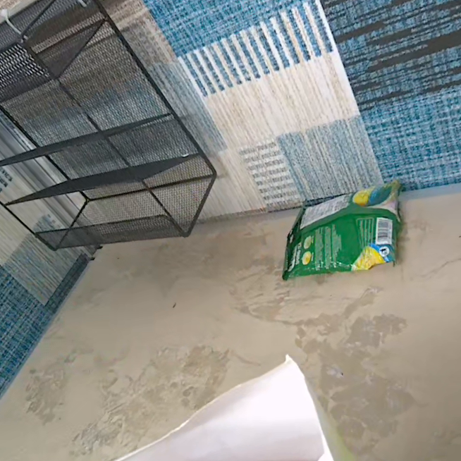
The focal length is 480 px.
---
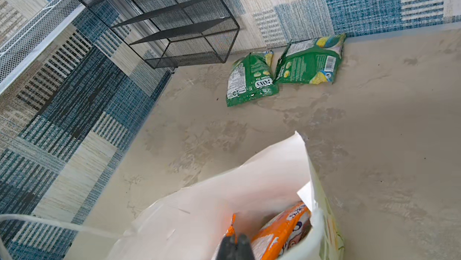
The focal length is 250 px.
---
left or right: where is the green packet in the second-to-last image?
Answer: right
